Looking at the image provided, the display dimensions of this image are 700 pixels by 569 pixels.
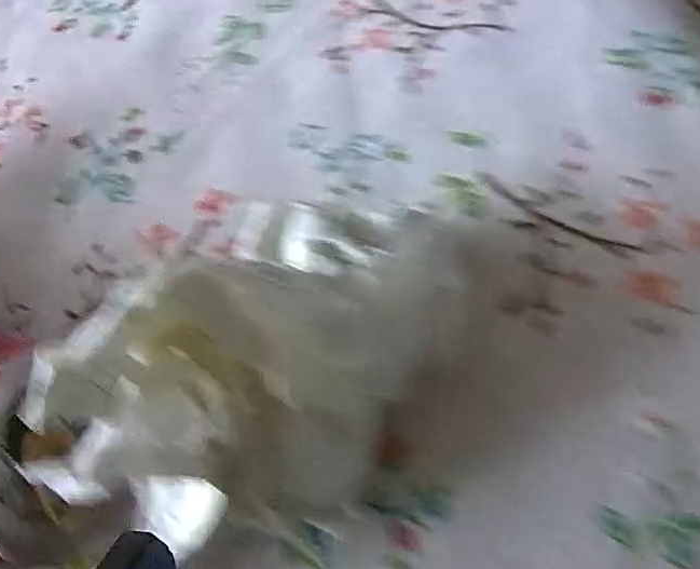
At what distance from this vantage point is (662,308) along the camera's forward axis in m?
0.17

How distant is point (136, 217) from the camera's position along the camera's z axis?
0.21 metres

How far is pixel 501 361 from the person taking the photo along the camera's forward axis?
0.554 feet

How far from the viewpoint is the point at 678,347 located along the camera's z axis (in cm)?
16.2

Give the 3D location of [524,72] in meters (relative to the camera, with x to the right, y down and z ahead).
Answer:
(0.052, -0.064, 0.209)

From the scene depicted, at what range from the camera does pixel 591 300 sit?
6.74 inches

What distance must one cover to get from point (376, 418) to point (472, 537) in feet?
0.11

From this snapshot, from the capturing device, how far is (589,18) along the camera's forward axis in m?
0.22

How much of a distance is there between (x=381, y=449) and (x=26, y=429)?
8.0 centimetres

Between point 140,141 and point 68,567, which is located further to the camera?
point 140,141

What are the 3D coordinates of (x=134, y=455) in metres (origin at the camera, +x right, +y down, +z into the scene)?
(-0.043, 0.033, 0.137)

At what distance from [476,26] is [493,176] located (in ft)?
0.20

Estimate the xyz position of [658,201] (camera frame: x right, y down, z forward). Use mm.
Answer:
(81, -23, 181)

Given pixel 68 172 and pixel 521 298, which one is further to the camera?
pixel 68 172

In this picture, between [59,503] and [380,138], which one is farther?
[380,138]

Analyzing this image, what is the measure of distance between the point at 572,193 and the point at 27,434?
14.7 centimetres

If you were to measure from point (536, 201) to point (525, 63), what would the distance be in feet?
0.17

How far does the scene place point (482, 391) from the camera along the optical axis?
16.6cm

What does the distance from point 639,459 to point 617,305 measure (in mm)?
39

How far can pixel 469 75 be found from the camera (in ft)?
0.70

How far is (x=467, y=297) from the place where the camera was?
0.18 metres
